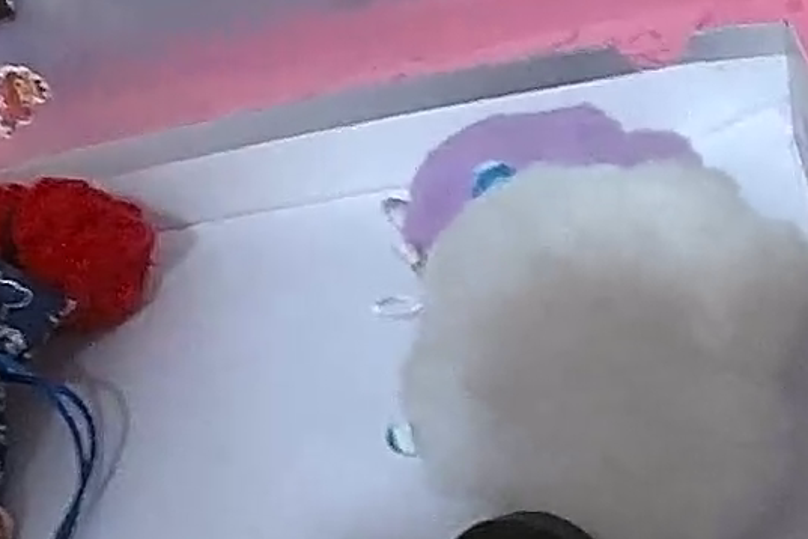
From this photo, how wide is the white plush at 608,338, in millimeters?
I'd estimate 68 mm.
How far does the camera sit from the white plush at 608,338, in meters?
0.188 m from the camera.
